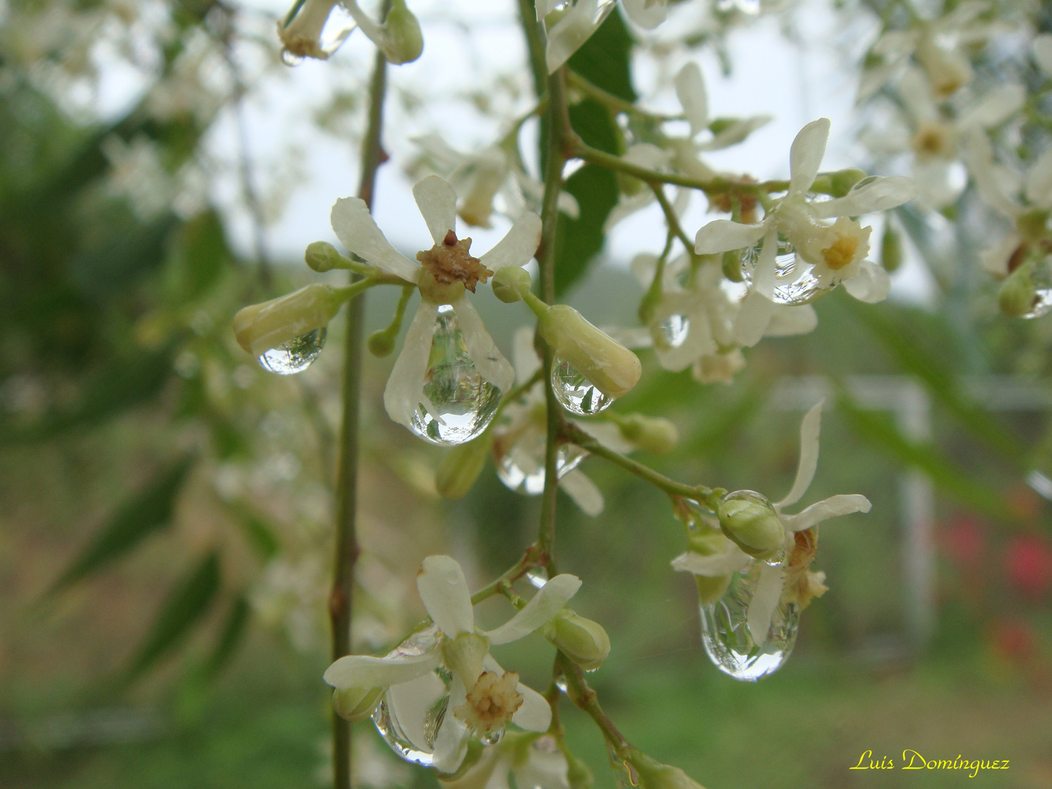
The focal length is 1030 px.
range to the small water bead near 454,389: 47 millimeters
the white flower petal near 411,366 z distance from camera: 48 millimeters
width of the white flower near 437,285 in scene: 11 millimeters
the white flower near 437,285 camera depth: 49 millimeters
